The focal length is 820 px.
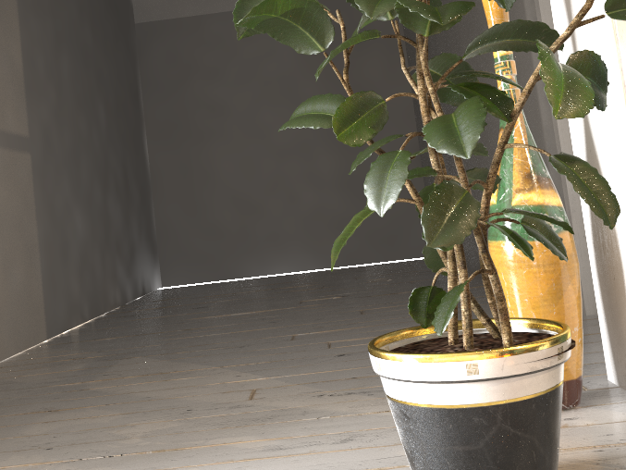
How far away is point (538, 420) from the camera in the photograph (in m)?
1.40

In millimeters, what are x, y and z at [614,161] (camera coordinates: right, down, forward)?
(728, -179, 2003)

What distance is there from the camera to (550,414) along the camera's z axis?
4.65 ft

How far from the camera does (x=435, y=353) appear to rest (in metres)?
1.37

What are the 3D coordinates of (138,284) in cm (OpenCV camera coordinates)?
(-150, 42, 704)

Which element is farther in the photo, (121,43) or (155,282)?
(155,282)

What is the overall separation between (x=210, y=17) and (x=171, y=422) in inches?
242

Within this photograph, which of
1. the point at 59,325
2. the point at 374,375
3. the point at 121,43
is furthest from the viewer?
the point at 121,43

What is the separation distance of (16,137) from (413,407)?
3.67 metres

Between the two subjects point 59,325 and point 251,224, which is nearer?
point 59,325

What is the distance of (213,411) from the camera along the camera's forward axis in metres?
2.48

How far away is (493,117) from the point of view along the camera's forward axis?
4424 millimetres

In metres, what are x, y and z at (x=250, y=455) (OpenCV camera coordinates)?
(-0.15, 0.51, 1.98)

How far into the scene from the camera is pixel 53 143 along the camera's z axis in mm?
5119

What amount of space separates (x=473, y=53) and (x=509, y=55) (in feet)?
2.02

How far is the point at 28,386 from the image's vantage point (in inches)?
129

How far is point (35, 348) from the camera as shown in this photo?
4.43 m

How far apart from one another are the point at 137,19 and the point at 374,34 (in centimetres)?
695

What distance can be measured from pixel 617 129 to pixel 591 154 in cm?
22

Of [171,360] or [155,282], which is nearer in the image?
[171,360]

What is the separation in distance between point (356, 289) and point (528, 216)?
13.5 ft

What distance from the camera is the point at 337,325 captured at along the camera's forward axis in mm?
3996

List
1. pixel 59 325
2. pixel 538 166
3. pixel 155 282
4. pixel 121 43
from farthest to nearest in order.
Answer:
pixel 155 282, pixel 121 43, pixel 59 325, pixel 538 166
